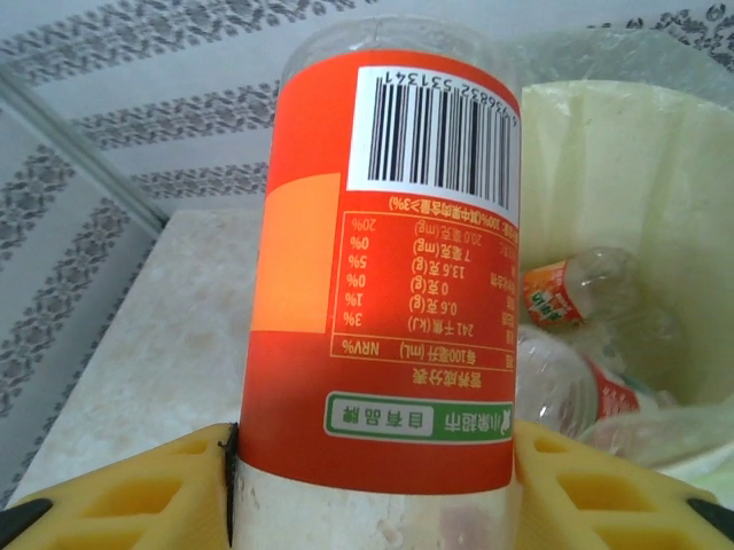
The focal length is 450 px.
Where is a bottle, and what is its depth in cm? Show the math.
Pixel: (592, 285)
Opposite edges: (574, 256), (587, 320)
Apparent size = √((587 - 574)² + (320 - 256)²) = 65 px
True size ≈ 6.0 cm
Depth = focal length · true size / apparent size = 450 · 6.0 / 65 = 41.5 cm
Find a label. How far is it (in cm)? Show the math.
Pixel: (381, 377)
Opposite edges: (373, 490), (399, 52)
Apparent size = √((399 - 373)² + (490 - 52)²) = 439 px
True size ≈ 7.4 cm
Depth = focal length · true size / apparent size = 450 · 7.4 / 439 = 7.6 cm
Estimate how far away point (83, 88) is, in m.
0.671
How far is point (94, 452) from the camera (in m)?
0.661
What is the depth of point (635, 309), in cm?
39.0
